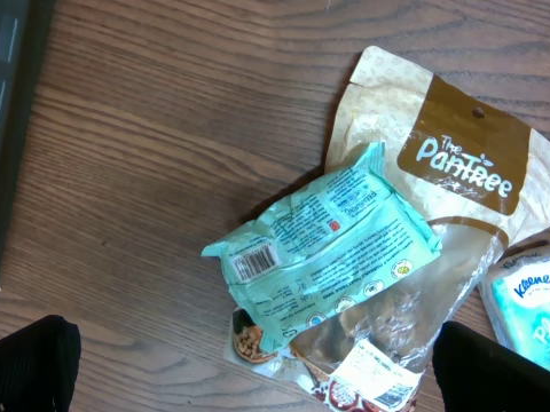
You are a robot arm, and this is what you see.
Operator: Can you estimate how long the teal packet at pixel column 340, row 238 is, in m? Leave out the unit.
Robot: 0.115
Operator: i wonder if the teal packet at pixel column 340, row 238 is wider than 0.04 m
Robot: Yes
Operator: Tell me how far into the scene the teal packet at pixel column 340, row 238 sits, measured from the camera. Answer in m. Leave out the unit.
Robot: 0.214
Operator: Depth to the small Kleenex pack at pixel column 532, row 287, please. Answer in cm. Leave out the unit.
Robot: 22.1
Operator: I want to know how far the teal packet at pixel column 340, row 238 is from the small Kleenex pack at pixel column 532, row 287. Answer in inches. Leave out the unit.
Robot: 4.8
